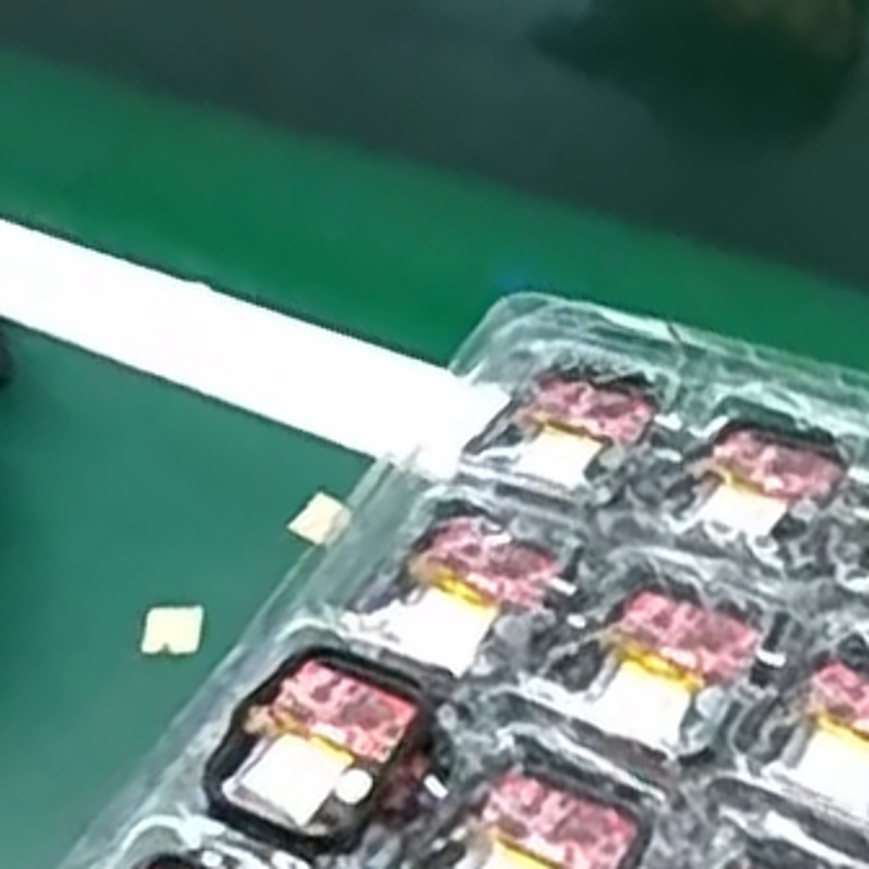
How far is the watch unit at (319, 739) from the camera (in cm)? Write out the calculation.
Opposite edges: (364, 661), (285, 846)
Real size ≈ 4.2 cm
Size in pixels = √((364 - 285)² + (846 - 661)²) = 201 px
Focal length ≈ 1730 px
Distance = focal length · real size / size in pixels = 1730 · 4.2 / 201 = 36.1 cm
